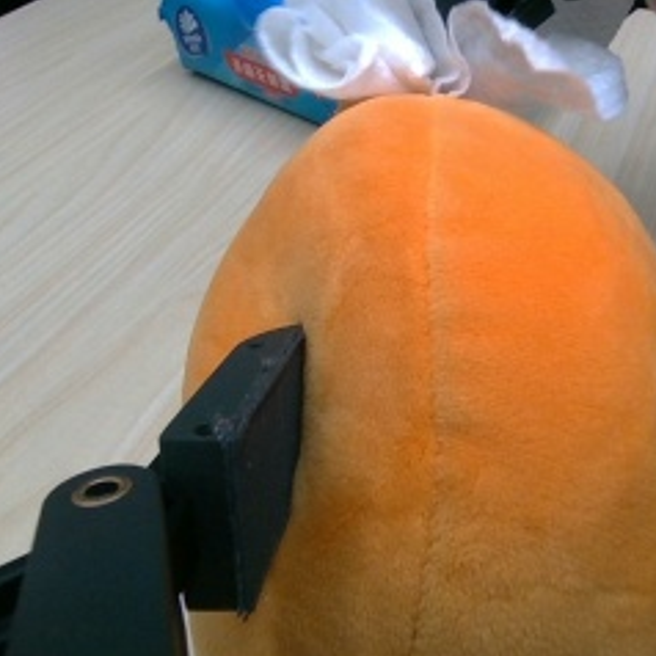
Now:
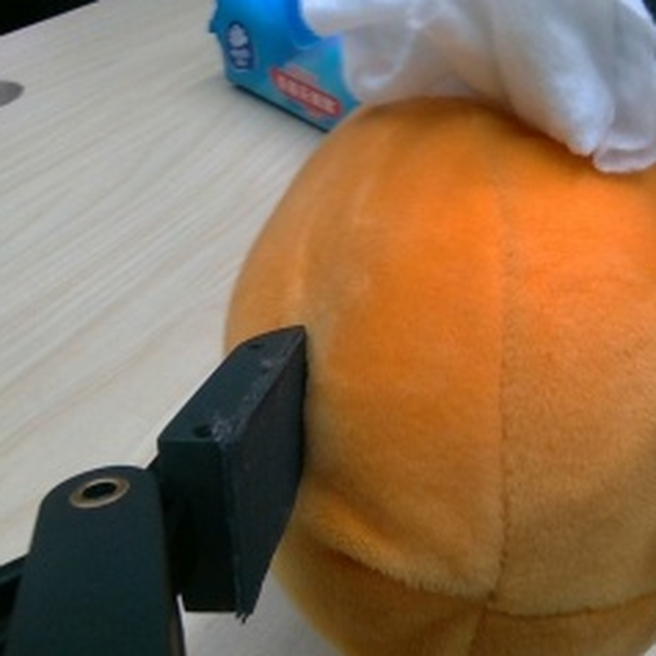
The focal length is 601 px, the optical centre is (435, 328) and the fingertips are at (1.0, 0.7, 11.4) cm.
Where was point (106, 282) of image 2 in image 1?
[81, 281]
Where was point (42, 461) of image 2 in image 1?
[35, 461]
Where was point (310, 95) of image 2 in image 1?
[266, 75]
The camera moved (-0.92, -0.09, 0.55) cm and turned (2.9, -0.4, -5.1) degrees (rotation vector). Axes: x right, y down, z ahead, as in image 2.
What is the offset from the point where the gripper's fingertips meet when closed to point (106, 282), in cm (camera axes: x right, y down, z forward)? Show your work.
In image 1: (81, 281)
Lens distortion: small
Corrected for the turn = (81, 281) rotated by (-2.9, 0.4, 5.1) degrees = (92, 281)
Disparity in x = 92 - 106 = -14 px
Pixels from centre = 92 - 435 = -343 px
Depth = (focal length * move right - pixels from centre * move ahead) / disparity = (601 * (-0.92) - (-343) * 0.55) / (-14) = (-552.92 - (-188.65)) / (-14) = -364.27 / (-14) = 26.0 cm
Right of the camera ≈ -14.4 cm
Down from the camera ≈ -2.0 cm
Offset = (right, down, depth) - fingertips = (-14.4, -2.0, 26.0) - (1.0, 0.7, 11.4) = (-15.4, -2.7, 14.6) cm
Between the fingers? no
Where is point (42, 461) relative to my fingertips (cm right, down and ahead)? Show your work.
In image 1: (35, 461)
Lens distortion: small
Corrected for the turn = (35, 461) rotated by (-2.9, 0.4, 5.1) degrees = (25, 456)
Disparity in x = 25 - 42 = -17 px
Pixels from centre = 25 - 435 = -410 px
Depth = (focal length * move right - pixels from centre * move ahead) / disparity = (601 * (-0.92) - (-410) * 0.55) / (-17) = (-552.92 - (-225.5)) / (-17) = -327.42 / (-17) = 19.3 cm
Right of the camera ≈ -12.8 cm
Down from the camera ≈ 4.3 cm
Offset = (right, down, depth) - fingertips = (-12.8, 4.3, 19.3) - (1.0, 0.7, 11.4) = (-13.8, 3.6, 7.9) cm
Between the fingers? no
